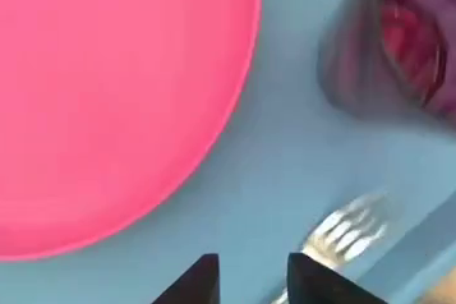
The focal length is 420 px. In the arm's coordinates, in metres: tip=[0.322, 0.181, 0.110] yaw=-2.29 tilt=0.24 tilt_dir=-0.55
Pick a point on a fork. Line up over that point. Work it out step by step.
Fork: at (349, 230)
Spot straight below the gripper: (249, 207)
Offset right in the picture ~ 0.056 m
Offset up in the picture ~ -0.012 m
Picture right, in the arm's axes = (cos(yaw), sin(yaw)) = (cos(-2.29), sin(-2.29)) = (-0.659, -0.752)
Picture up, in the arm's axes = (-sin(yaw), cos(yaw)) = (0.752, -0.659)
Move = offset right * picture right + offset up * picture up = 0.056 * (-0.659, -0.752) + (-0.012) * (0.752, -0.659) = (-0.046, -0.034) m
Target = tip + move = (0.322, 0.181) + (-0.046, -0.034) = (0.276, 0.147) m
Length of the move = sqrt((-0.046)**2 + (-0.034)**2) = 0.057 m
Lined up already (within 0.02 m)? 0.057 >= 0.02, so no
